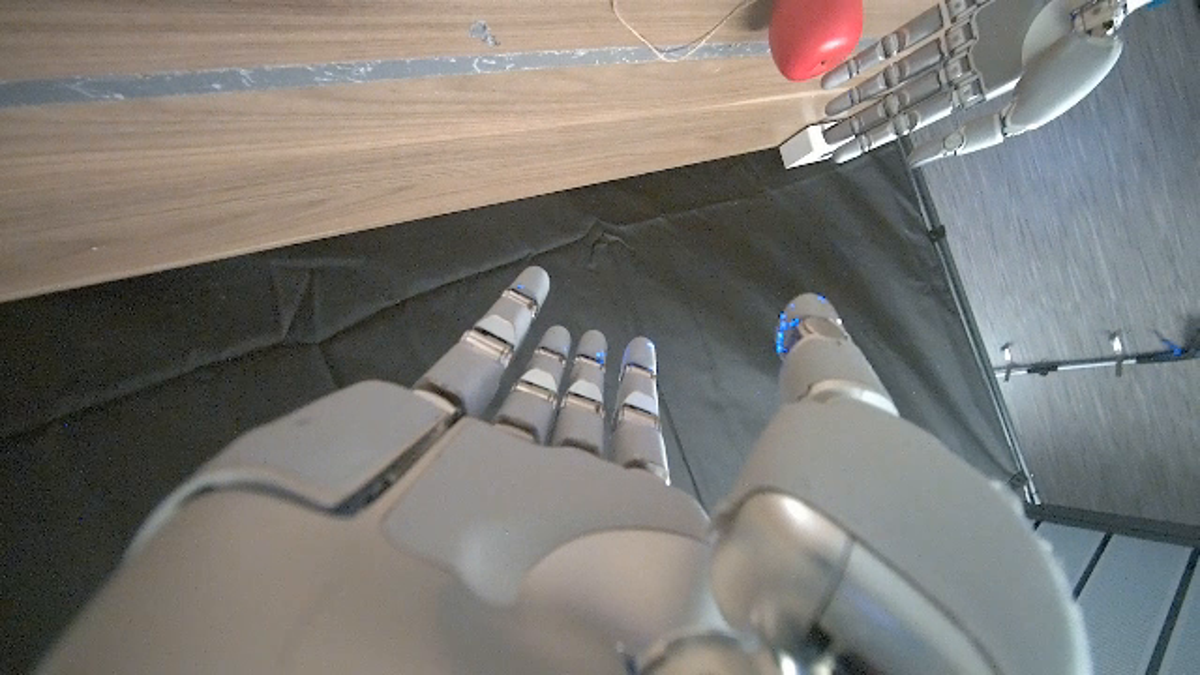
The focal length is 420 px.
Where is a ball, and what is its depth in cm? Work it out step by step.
Pixel: (814, 30)
Edges: (769, 41), (857, 41)
Span in pixels = 857 - 769 = 88 px
Real span ≈ 7.1 cm
Depth = focal length · real span / span in pixels = 420 · 7.1 / 88 = 33.9 cm
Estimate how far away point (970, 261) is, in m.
1.792
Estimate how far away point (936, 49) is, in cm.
35.9
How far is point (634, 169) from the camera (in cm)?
65.0
